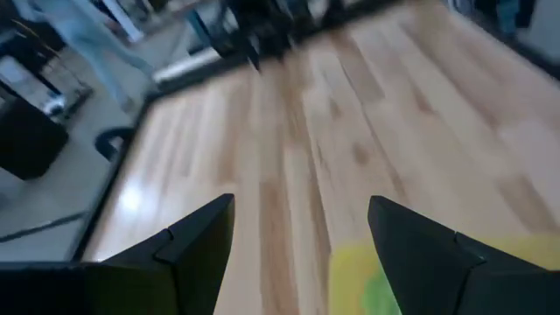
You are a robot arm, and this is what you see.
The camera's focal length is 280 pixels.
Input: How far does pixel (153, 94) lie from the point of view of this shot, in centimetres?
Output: 75.0
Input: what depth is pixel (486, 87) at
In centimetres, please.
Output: 36.4
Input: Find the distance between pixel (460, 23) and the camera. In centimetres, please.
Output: 46.1
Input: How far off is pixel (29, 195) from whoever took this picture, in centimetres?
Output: 245.7
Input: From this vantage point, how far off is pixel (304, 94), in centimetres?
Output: 49.9
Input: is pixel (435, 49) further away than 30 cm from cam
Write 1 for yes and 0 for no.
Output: 1
